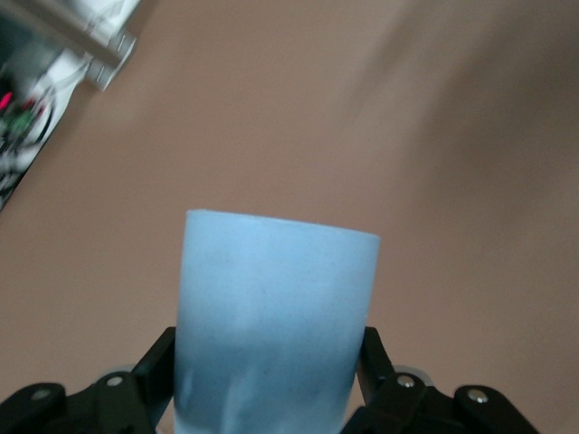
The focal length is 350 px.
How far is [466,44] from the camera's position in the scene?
1.526 feet

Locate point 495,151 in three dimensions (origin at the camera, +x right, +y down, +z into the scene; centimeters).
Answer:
(27.0, -9.3, 46.3)

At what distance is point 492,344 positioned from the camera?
1.546 ft

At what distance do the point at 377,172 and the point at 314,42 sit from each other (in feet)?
0.676

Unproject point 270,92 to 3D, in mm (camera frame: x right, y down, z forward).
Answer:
(-31, -186, 507)

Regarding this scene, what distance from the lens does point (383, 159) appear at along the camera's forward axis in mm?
486

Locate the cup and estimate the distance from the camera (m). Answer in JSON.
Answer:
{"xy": [271, 316], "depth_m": 0.109}

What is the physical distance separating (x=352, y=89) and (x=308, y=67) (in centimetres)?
7.2

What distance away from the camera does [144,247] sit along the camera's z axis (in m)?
0.544

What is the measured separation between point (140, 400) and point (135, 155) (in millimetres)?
510

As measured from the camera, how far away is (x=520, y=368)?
467 mm

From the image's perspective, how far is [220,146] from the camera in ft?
1.709

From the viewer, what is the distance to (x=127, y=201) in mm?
546

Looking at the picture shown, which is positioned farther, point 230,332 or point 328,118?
point 328,118

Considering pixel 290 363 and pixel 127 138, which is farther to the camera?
pixel 127 138

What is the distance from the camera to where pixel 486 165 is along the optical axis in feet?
1.528

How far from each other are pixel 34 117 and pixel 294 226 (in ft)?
2.092
